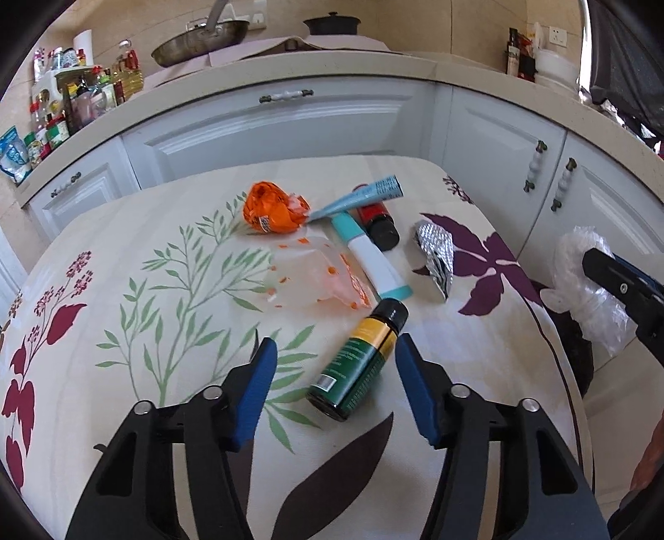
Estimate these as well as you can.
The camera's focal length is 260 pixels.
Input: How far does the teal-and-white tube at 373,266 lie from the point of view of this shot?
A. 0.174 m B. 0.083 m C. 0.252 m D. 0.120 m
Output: A. 0.174 m
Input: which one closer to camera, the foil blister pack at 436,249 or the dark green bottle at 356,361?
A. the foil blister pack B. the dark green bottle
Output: B. the dark green bottle
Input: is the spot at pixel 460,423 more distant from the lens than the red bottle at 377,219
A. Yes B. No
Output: B. No
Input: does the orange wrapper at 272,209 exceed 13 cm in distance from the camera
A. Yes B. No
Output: A. Yes
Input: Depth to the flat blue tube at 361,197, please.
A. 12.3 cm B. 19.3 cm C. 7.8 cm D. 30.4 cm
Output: B. 19.3 cm
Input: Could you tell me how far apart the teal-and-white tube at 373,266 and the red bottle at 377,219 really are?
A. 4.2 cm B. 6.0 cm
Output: A. 4.2 cm
